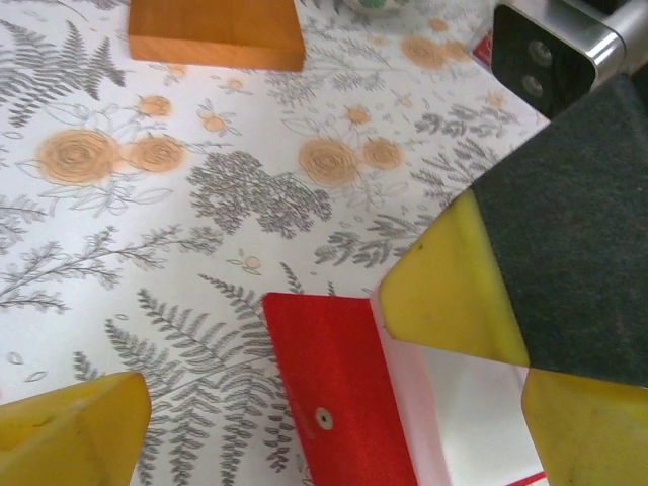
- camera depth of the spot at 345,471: 6.3 inches
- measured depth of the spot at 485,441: 7.6 inches
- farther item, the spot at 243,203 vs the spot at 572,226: The spot at 243,203
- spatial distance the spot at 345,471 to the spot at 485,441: 3.1 inches
